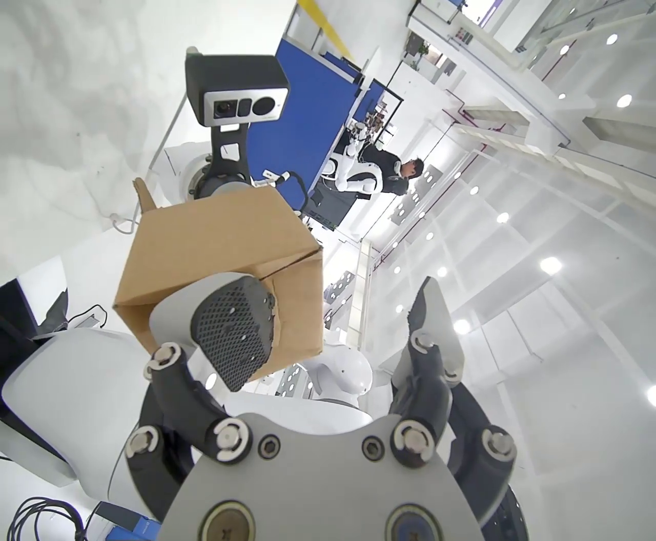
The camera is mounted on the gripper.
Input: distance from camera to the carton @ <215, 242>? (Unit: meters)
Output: approximately 0.110 m
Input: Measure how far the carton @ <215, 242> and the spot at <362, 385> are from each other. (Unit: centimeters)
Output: approximately 54.1 cm
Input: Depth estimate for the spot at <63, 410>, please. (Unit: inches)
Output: approximately 12.4 in
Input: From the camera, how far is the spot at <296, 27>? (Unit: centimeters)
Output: approximately 179.9 cm
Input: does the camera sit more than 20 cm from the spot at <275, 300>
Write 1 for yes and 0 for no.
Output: 0
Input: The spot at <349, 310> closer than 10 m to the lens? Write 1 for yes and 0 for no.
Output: 1
